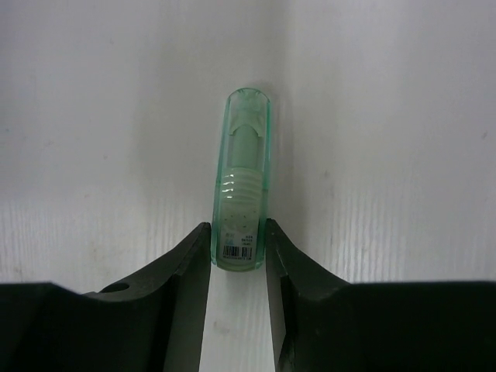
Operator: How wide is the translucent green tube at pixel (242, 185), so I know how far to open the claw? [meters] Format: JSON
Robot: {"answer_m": 0.024}
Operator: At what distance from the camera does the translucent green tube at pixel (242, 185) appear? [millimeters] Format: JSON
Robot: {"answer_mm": 135}
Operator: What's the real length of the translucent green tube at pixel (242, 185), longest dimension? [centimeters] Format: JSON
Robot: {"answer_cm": 8.3}
